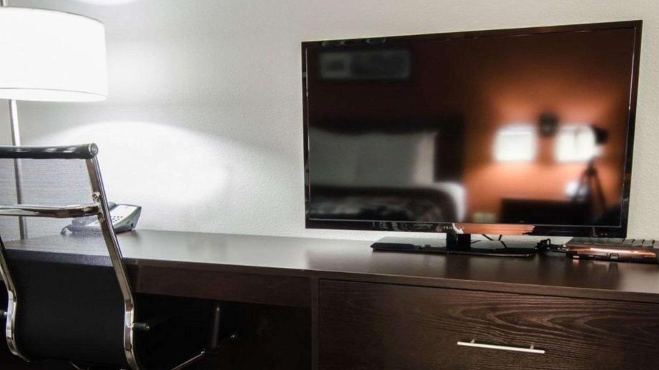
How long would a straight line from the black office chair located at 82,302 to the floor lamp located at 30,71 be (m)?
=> 0.73 m
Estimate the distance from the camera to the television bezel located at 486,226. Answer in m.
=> 2.62 m
